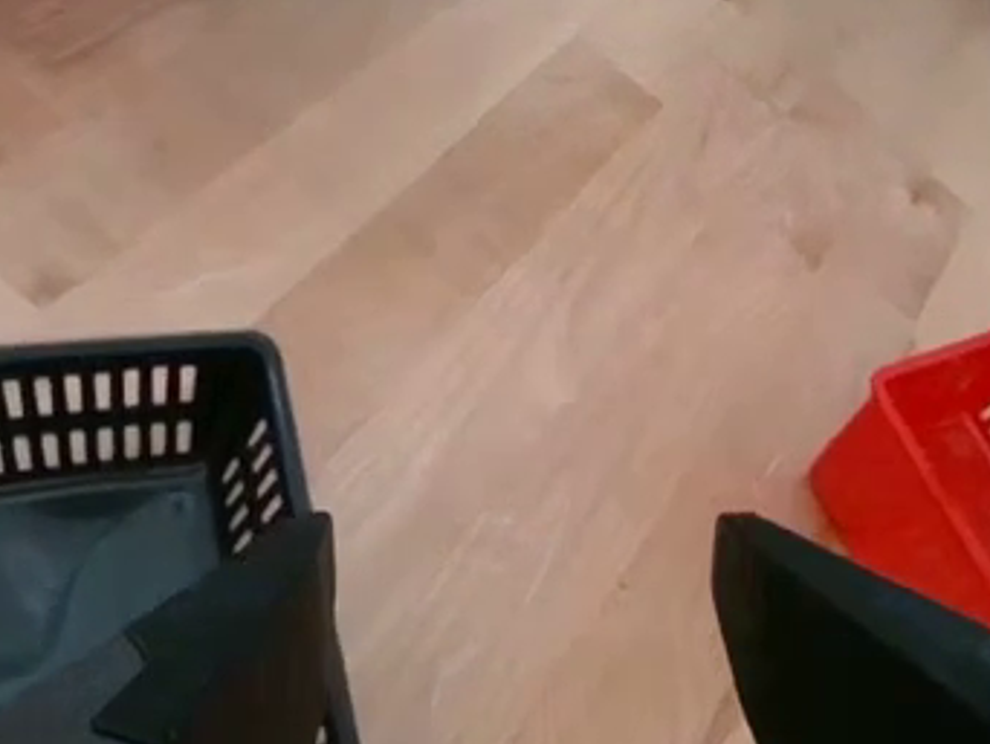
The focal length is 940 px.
Q: Give the straight-line distance between the black basket @ column 27, row 551 and the tool tip. Measure in mm.
A: 180
